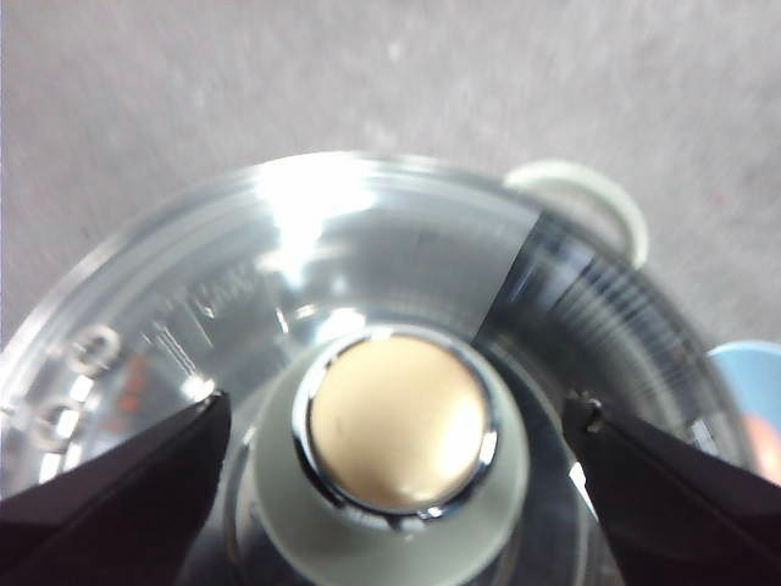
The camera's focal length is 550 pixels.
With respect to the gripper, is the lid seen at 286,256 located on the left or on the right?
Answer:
Easy: left.
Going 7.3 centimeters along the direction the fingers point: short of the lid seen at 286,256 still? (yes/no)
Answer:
Yes.
